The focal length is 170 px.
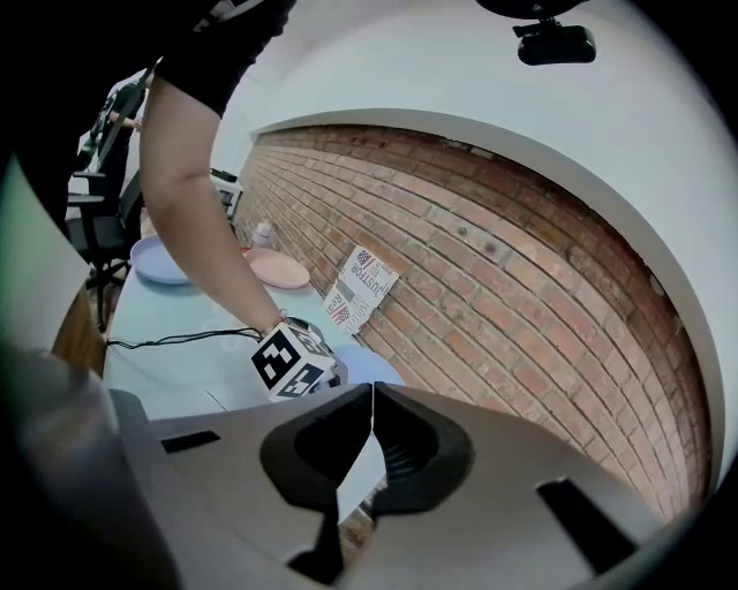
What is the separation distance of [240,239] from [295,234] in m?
1.073

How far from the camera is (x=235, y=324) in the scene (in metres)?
0.358

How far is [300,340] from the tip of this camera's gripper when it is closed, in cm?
11.5

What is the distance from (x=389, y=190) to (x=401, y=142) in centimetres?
22.0

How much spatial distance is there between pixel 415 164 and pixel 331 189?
0.401 meters

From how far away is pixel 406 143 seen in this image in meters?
0.521

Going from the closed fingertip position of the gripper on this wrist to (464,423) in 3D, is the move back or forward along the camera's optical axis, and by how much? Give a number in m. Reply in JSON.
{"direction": "back", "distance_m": 0.052}

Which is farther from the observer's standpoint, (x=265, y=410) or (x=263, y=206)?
(x=263, y=206)

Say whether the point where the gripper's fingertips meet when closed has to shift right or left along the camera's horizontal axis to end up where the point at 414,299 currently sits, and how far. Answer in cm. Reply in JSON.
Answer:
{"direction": "right", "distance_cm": 13.4}

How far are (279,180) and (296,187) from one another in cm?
32.9

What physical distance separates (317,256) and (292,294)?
0.228 metres

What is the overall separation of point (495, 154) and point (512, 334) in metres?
0.510

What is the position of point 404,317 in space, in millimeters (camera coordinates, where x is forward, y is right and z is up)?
(520, 99, -70)

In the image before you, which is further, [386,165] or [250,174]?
[250,174]

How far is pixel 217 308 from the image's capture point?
0.354 metres

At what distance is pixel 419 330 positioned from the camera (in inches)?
19.42

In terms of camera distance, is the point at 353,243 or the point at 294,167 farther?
the point at 294,167

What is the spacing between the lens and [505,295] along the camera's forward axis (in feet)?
1.219

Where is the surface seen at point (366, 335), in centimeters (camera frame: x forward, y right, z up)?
(59.3, -1.8, -14.4)

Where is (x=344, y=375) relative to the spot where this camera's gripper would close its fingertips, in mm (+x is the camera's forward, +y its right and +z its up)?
(193, -43, -95)

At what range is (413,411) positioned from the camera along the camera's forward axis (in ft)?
0.226

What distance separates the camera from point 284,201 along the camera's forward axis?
0.967 m

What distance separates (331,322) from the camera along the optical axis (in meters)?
0.599

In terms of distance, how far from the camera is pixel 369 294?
0.540 meters

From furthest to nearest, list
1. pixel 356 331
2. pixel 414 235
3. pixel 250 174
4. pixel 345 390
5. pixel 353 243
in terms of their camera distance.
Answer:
pixel 250 174 → pixel 353 243 → pixel 356 331 → pixel 414 235 → pixel 345 390

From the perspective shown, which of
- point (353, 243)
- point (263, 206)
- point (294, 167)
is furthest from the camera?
point (263, 206)

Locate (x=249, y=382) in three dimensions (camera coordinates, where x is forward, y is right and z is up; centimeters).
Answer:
(27.4, -23.4, -16.9)
